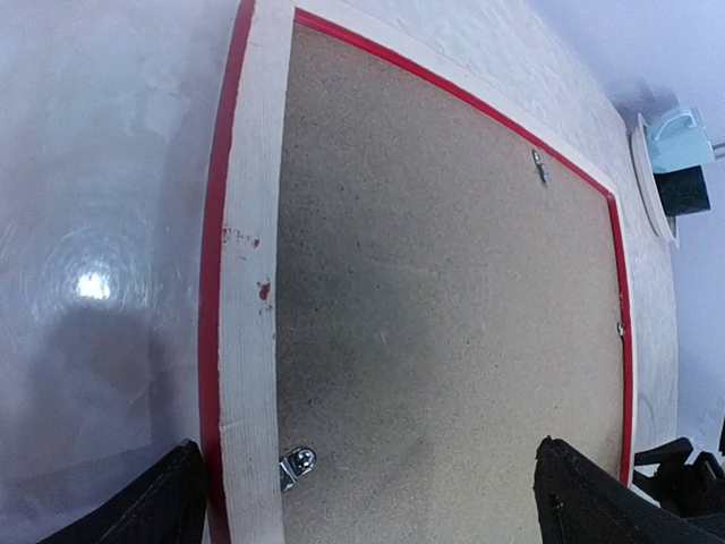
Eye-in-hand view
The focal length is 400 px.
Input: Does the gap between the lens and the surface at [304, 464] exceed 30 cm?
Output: no
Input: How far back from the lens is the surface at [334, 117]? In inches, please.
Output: approx. 5.6 in
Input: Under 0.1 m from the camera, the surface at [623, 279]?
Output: no
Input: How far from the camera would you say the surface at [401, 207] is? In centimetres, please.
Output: approx. 15.3 cm
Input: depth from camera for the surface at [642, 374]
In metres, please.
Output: approx. 0.354 m
